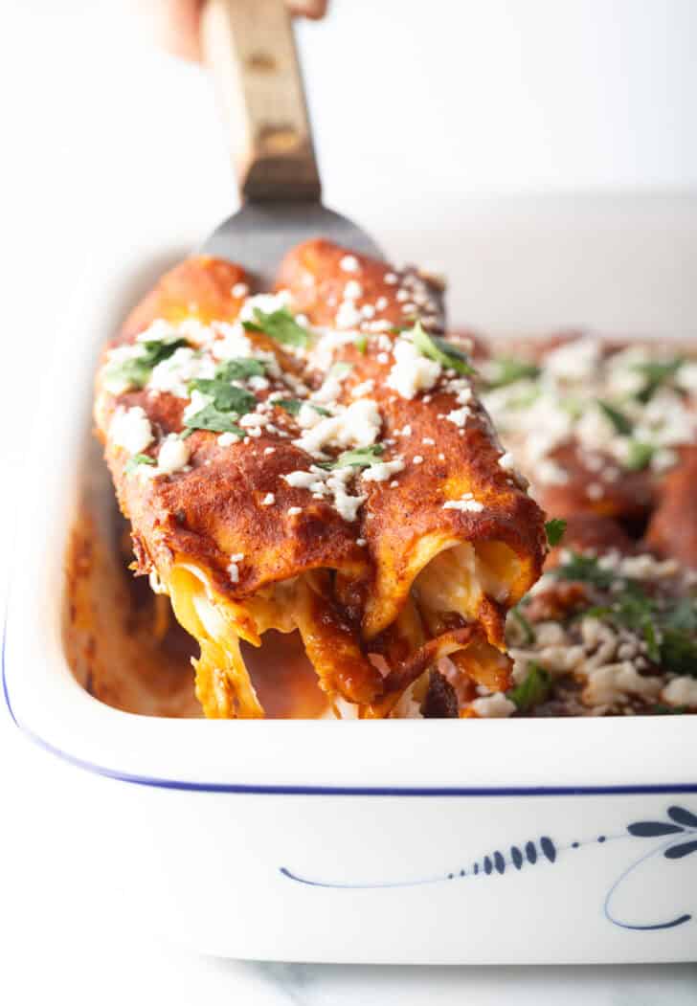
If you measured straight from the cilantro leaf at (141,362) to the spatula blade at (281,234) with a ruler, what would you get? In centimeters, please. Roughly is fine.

It's about 11 cm.

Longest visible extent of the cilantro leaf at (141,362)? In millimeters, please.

Approximately 27 mm.

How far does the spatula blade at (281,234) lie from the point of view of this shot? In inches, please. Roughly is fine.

It's 29 in away.

